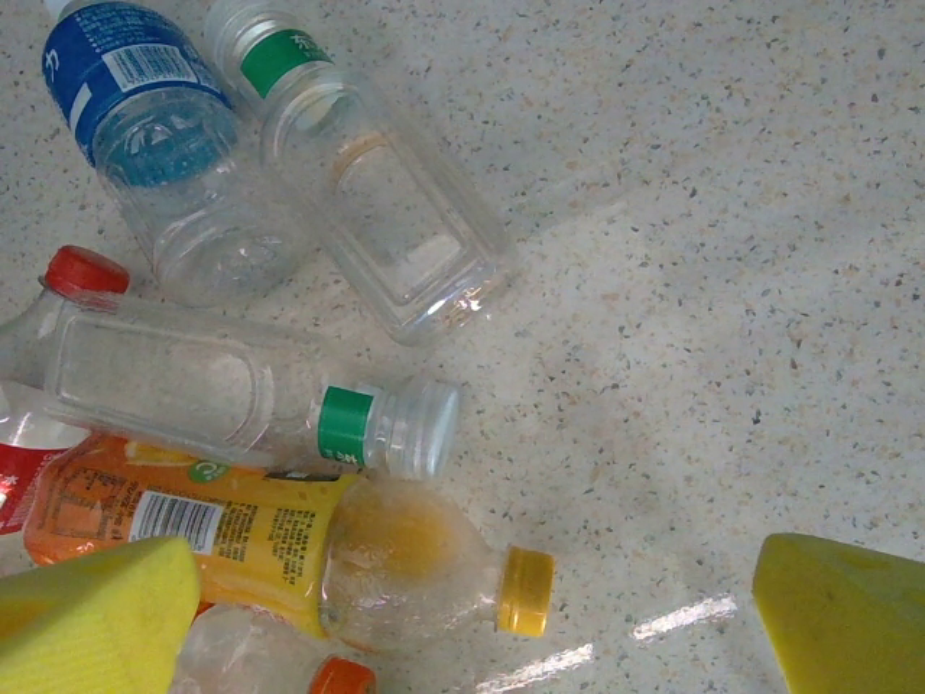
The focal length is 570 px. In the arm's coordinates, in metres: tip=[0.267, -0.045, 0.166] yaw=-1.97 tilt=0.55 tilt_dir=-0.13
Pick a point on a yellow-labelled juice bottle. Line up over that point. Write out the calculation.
Yellow-labelled juice bottle: at (291, 542)
Spot straight below the gripper: (530, 457)
Gap right in the image ~ -0.082 m
Gap up in the image ~ -0.025 m
Image right, in the arm's axes = (cos(yaw), sin(yaw)) = (cos(-1.97), sin(-1.97)) = (-0.389, -0.921)
Image up, in the arm's axes = (-sin(yaw), cos(yaw)) = (0.921, -0.389)
Move = gap right * image right + gap up * image up = -0.082 * (-0.389, -0.921) + (-0.025) * (0.921, -0.389) = (0.009, 0.085) m
Goal = tip + move = (0.267, -0.045) + (0.009, 0.085) = (0.276, 0.040) m
Length of the move = sqrt(0.009**2 + 0.085**2) = 0.085 m
Lined up already (within 0.02 m)? 0.085 >= 0.02, so no
